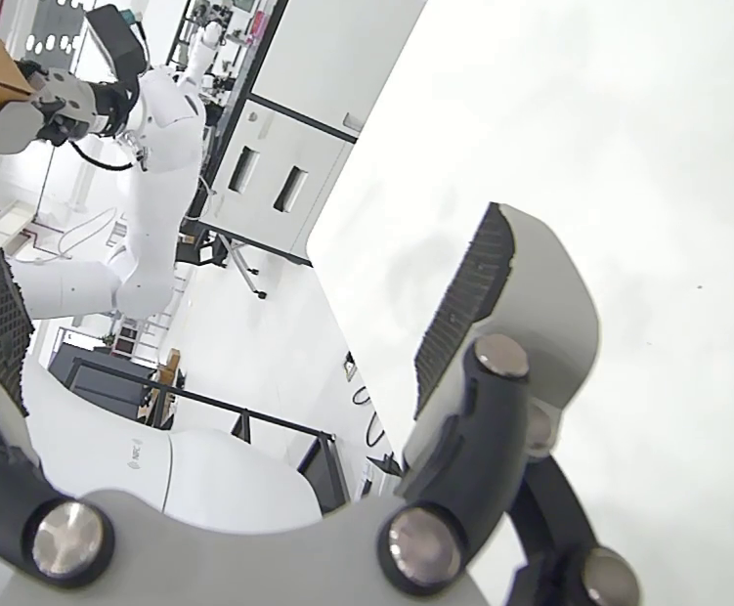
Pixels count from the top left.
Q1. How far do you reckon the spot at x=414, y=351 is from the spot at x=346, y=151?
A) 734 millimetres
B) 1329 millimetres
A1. A

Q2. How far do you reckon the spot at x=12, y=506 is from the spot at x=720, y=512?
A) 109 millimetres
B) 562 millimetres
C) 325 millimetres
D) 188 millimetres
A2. C

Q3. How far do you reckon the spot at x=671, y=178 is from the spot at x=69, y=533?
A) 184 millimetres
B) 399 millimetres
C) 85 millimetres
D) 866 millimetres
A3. B

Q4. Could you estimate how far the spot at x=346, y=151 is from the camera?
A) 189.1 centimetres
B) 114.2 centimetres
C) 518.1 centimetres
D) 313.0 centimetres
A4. B

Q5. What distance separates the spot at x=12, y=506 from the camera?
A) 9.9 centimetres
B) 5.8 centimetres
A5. B

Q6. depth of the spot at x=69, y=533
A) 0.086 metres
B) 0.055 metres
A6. B

